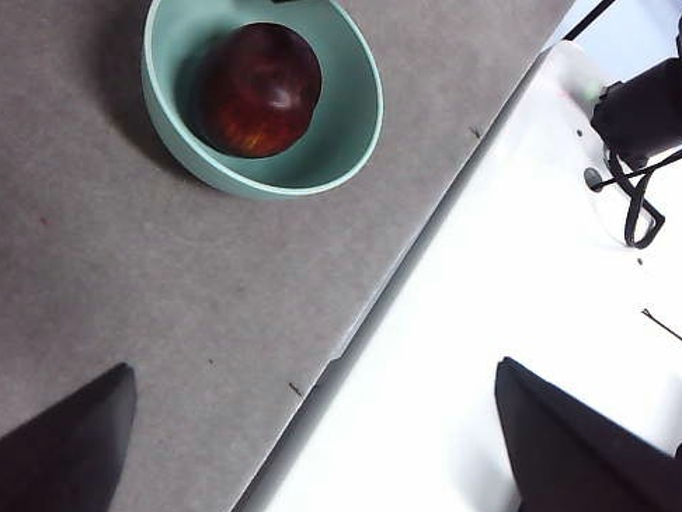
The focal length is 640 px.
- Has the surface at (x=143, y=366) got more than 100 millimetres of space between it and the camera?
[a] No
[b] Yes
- b
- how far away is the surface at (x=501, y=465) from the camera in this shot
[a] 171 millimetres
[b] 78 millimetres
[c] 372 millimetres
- c
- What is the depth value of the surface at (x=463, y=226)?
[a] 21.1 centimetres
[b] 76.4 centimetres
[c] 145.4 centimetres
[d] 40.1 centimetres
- d
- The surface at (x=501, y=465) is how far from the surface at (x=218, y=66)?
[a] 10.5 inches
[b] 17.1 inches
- a
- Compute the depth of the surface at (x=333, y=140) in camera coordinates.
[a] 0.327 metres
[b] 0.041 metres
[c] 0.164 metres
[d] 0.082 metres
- a
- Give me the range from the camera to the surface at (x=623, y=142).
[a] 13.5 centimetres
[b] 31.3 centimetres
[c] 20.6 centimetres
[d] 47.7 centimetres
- d
